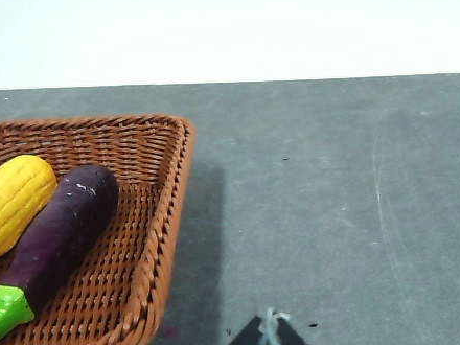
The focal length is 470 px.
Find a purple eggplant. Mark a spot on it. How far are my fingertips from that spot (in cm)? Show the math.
Where the fingertips would meet: at (272, 325), depth: about 13.4 cm
Purple eggplant: at (63, 231), depth: about 30.2 cm
Ahead = object depth - fingertip depth = 30.2 - 13.4 = 16.8 cm
Right of the fingertips: about -13.4 cm
Down from the fingertips: about -2.8 cm
Total distance = sqrt(ahead^2 + right^2 + down^2) = sqrt(16.8^2 + (-13.4)^2 + (-2.8)^2) = 21.7 cm
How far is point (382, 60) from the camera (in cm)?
70.9
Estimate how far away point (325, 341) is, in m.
0.28
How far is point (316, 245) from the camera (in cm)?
36.6
